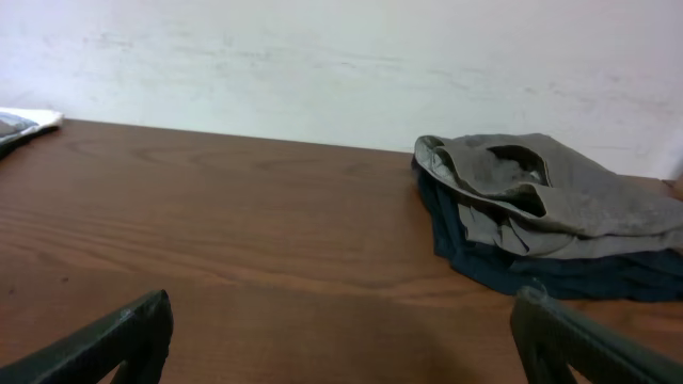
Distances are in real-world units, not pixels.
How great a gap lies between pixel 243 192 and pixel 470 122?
15.27 inches

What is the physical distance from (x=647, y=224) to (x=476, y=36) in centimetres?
33.8

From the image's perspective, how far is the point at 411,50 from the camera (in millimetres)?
535

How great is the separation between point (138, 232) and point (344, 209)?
0.239m

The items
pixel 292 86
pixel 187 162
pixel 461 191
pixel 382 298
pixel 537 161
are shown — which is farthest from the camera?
pixel 292 86

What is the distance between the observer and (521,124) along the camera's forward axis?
1.906ft

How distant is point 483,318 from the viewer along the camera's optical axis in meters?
0.315

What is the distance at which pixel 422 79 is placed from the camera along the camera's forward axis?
55.6 cm

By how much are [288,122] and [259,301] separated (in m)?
0.370

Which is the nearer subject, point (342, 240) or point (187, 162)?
point (342, 240)

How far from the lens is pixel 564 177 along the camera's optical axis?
0.439 m

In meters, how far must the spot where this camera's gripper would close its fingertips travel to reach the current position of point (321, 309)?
0.225

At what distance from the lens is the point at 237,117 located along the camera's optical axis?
0.611 meters

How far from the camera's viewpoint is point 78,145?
54.5 cm

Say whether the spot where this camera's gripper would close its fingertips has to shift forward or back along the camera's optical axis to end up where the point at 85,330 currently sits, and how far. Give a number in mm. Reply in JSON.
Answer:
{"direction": "back", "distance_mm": 25}

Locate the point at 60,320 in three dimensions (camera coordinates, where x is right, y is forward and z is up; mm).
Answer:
(-224, 276, -105)

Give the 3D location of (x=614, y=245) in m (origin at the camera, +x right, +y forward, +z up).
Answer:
(0.261, 0.324, -0.053)

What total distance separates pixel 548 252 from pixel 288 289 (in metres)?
0.247

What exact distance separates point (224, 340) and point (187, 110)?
46.3 centimetres

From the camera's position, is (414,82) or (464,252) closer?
(464,252)

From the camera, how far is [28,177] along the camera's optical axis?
1.489ft

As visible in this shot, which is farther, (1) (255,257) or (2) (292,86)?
(2) (292,86)

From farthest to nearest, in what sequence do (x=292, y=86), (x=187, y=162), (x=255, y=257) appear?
(x=292, y=86)
(x=187, y=162)
(x=255, y=257)

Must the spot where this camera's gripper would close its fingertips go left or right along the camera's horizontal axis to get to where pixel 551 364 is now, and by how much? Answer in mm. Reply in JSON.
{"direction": "right", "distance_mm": 51}

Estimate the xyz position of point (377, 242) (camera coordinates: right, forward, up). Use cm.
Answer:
(4.5, 39.5, -6.0)

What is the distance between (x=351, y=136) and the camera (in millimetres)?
614

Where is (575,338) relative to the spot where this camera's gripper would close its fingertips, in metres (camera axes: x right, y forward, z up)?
(0.049, -0.024, 0.004)
